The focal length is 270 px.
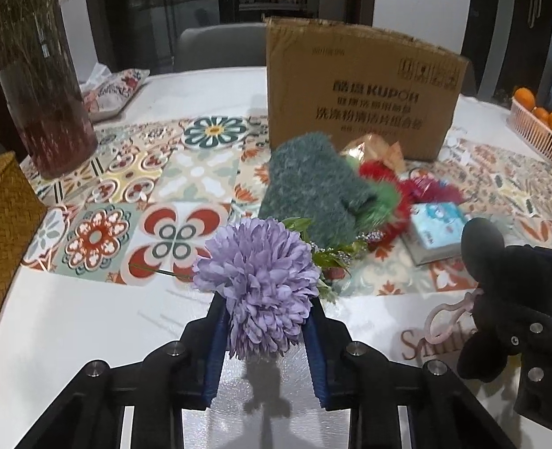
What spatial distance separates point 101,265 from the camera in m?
0.214

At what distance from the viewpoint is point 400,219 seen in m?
0.196

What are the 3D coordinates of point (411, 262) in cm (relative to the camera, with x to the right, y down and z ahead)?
(12.3, 3.4, 22.3)

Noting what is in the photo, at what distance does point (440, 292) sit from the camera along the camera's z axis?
0.201 metres

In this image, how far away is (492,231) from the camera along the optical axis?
4.39 inches

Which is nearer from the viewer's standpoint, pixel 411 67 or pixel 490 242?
pixel 490 242

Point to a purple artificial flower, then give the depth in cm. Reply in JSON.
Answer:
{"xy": [257, 282], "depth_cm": 10.0}

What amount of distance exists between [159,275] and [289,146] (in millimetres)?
158

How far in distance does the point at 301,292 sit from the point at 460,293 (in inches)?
7.38

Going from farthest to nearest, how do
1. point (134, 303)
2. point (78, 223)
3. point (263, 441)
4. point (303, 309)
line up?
point (78, 223), point (134, 303), point (263, 441), point (303, 309)

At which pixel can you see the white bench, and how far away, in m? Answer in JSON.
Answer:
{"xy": [91, 326], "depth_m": 0.174}

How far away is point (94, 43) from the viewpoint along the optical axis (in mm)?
1077

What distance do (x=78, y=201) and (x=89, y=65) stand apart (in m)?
1.594

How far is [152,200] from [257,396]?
220mm

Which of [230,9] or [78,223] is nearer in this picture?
[78,223]

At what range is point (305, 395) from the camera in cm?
15.2

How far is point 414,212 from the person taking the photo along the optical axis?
22.4 cm

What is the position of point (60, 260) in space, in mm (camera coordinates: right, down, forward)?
(-221, 36, 214)

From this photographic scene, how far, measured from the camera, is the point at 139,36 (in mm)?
1199
